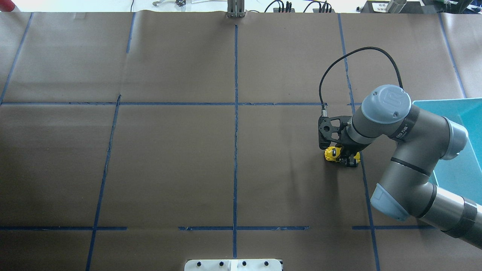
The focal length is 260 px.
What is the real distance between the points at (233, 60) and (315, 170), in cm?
48.5
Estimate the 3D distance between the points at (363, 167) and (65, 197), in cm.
91.0
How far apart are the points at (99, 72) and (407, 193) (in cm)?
99.0
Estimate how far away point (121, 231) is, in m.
0.75
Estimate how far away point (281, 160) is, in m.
0.83
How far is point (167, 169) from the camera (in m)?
0.82
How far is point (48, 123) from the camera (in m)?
0.86
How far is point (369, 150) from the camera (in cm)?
84.4
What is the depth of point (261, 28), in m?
1.02
